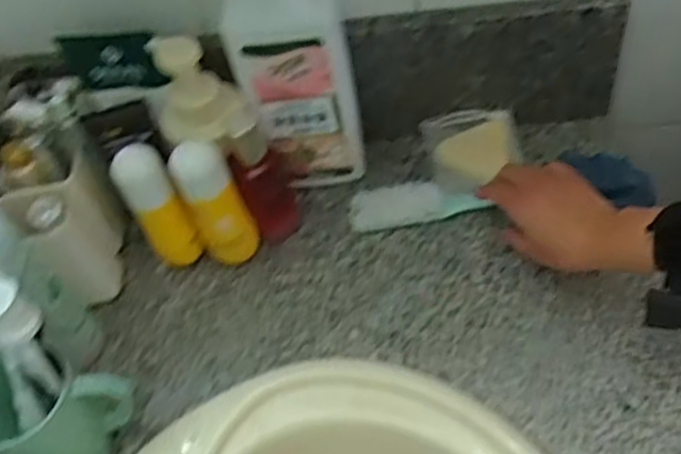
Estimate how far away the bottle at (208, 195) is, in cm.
65.6
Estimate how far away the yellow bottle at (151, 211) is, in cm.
66.0
